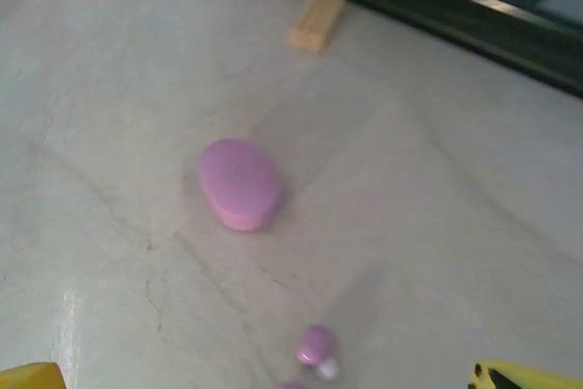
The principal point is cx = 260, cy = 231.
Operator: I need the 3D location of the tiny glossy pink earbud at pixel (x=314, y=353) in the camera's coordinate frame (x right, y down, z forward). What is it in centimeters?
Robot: (2.7, 6.1, 20.4)
